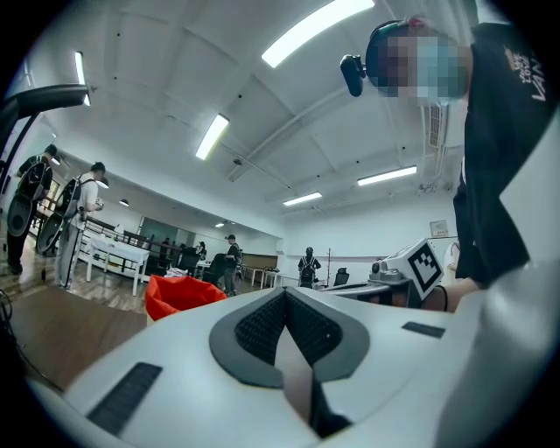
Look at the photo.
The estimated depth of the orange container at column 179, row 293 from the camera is 0.272 metres.
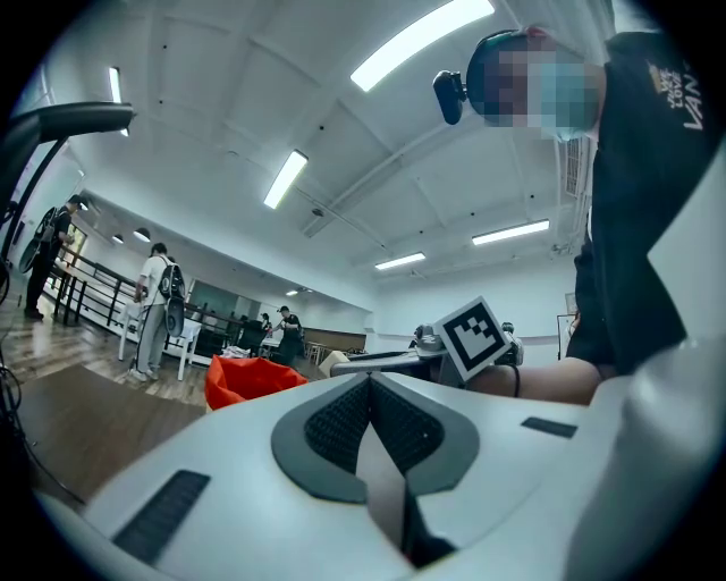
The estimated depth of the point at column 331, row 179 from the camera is 2.673 metres.
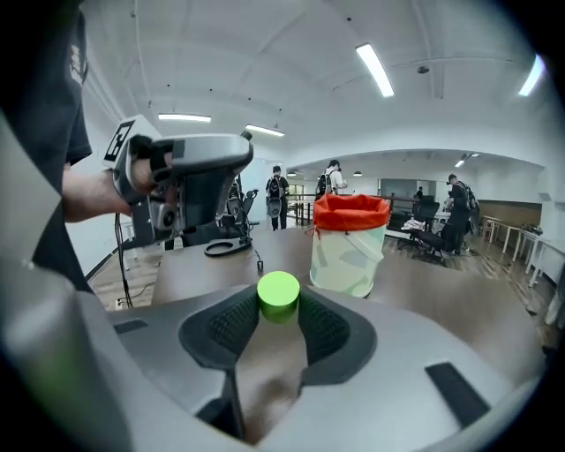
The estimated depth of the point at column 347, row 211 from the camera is 0.249 metres.
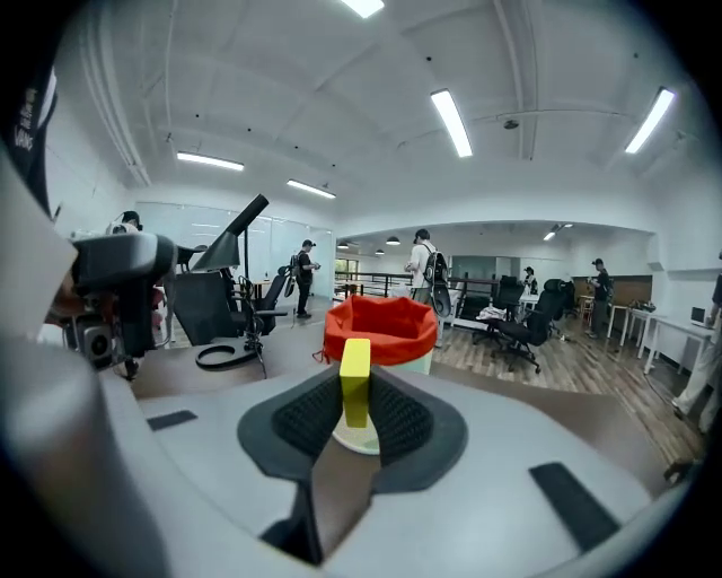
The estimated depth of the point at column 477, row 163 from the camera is 2.601 metres.
